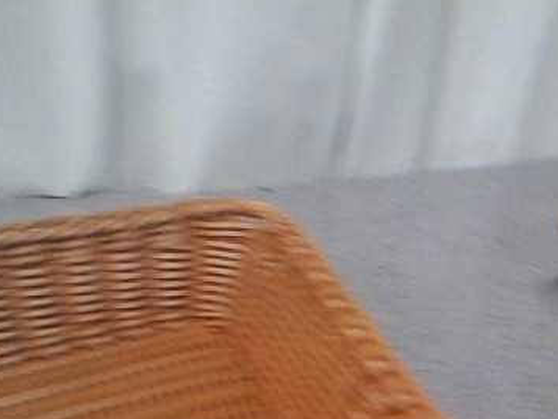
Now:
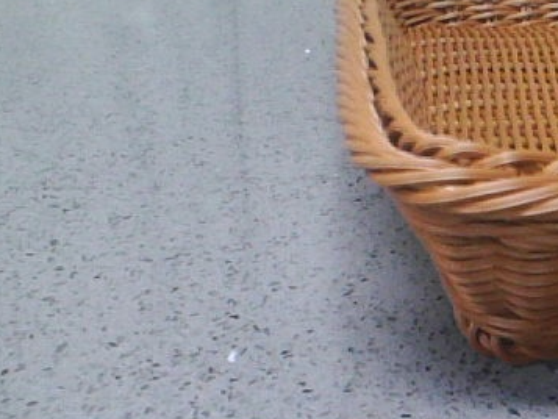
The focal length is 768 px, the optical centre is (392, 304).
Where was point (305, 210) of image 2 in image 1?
out of view
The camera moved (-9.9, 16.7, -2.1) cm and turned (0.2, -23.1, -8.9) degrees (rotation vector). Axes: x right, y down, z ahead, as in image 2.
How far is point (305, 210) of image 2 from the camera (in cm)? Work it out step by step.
In image 1: out of view, so can't triangulate
Estimated depth ≈ 27.7 cm
